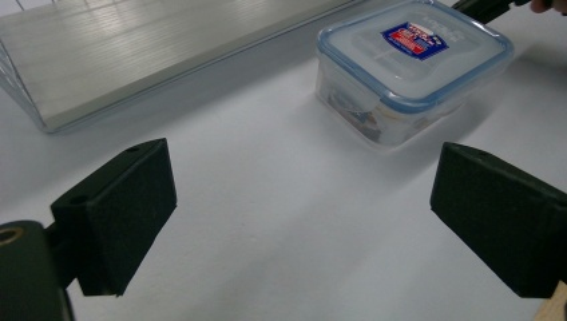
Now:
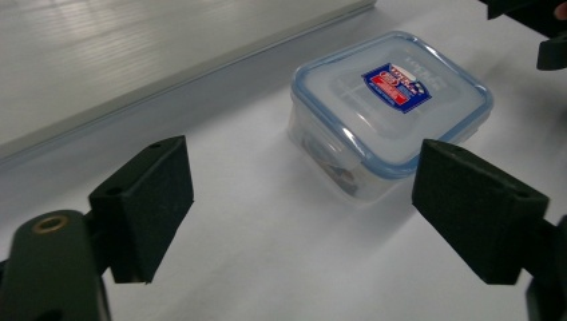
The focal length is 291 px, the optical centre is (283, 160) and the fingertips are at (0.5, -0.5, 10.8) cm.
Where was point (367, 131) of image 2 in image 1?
[386, 75]
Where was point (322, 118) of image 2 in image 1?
[344, 66]
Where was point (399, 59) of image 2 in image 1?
[417, 18]
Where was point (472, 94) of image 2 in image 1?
[491, 44]
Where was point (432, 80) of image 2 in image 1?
[450, 34]
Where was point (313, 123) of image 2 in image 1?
[337, 73]
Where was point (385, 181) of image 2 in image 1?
[406, 116]
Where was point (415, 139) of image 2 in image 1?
[433, 80]
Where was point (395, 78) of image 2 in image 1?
[412, 33]
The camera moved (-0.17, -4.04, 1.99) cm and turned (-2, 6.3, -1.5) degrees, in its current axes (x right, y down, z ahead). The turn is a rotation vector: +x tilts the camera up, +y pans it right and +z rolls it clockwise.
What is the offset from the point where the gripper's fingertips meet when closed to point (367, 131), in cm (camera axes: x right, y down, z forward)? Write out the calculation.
Same point in image 1: (386, 75)
Lens distortion: small
With the camera's turn undone = (386, 75) rotated by (2, -6.3, 1.5) degrees = (354, 69)
Parallax in y = 69 − 131 = -62 px
Pixels from centre = 69 − 160 = -91 px
Depth = (focal length × move down − pixels from centre × move ahead) / parallax = (291 × (-4.04) − (-91) × 1.99) / (-62) = (-1175.64 − (-181.09)) / (-62) = -994.55 / (-62) = 16.0 cm
Right of the camera = (x − centre x) × depth / focal length = (367 − 283) × 16.0 / 291 = 4.6 cm
Down from the camera = (y − centre y) × depth / focal length = (131 − 160) × 16.0 / 291 = -1.6 cm
Offset = (right, down, depth) − fingertips = (4.6, -1.6, 16.0) − (0.5, -0.5, 10.8) = (4.1, -1.1, 5.2) cm
Between the fingers? no
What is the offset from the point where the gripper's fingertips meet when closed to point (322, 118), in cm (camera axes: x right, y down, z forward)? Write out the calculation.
Same point in image 1: (344, 66)
Lens distortion: small
With the camera's turn undone = (344, 66) rotated by (2, -6.3, 1.5) degrees = (314, 58)
Parallax in y = 58 − 118 = -60 px
Pixels from centre = 58 − 160 = -102 px
Depth = (focal length × move down − pixels from centre × move ahead) / parallax = (291 × (-4.04) − (-102) × 1.99) / (-60) = (-1175.64 − (-202.98)) / (-60) = -972.66 / (-60) = 16.2 cm
Right of the camera = (x − centre x) × depth / focal length = (322 − 283) × 16.2 / 291 = 2.2 cm
Down from the camera = (y − centre y) × depth / focal length = (118 − 160) × 16.2 / 291 = -2.3 cm
Offset = (right, down, depth) − fingertips = (2.2, -2.3, 16.2) − (0.5, -0.5, 10.8) = (1.7, -1.8, 5.4) cm
Between the fingers? no
